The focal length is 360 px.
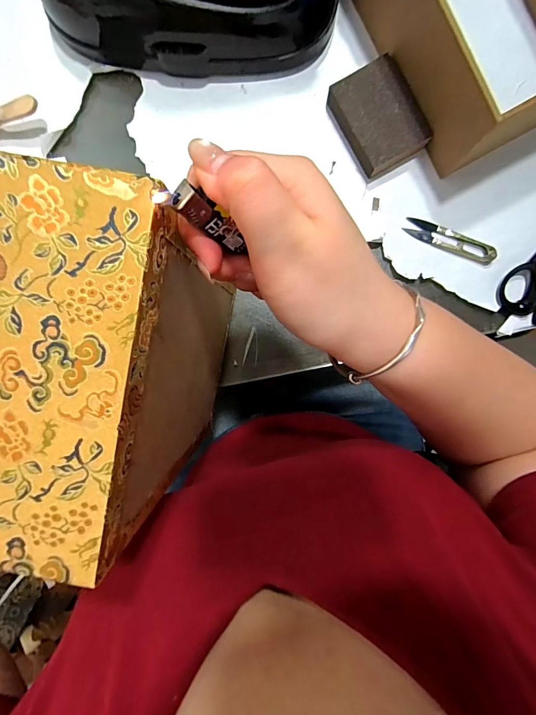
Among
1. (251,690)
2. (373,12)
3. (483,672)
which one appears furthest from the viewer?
(373,12)

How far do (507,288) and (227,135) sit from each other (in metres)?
0.35

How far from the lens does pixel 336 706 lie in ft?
0.53

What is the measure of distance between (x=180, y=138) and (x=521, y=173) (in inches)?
14.72

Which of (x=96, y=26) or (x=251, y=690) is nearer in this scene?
(x=251, y=690)

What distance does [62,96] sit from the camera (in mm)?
404

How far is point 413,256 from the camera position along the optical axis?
1.316ft

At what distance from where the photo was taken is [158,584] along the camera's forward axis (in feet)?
0.71

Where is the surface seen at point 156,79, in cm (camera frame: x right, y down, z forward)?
(-12.4, -31.0, 40.3)

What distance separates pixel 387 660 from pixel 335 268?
0.588 ft

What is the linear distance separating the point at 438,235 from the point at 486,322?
0.369ft

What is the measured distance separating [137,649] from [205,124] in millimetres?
466

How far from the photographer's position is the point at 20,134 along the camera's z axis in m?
0.41

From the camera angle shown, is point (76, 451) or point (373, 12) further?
point (373, 12)

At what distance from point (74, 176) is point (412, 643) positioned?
0.24m

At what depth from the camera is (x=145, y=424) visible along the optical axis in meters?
0.18

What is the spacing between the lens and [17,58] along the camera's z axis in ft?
1.32

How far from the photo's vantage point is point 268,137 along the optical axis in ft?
1.33

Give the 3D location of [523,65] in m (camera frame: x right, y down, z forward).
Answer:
(0.273, -0.312, 0.386)

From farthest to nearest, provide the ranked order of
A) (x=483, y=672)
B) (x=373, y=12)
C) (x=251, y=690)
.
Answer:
(x=373, y=12) > (x=251, y=690) > (x=483, y=672)

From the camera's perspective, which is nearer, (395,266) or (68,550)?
(68,550)

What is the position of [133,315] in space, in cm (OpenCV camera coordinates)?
(-5.5, -1.7, 14.7)

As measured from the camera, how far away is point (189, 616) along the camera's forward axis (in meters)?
0.20
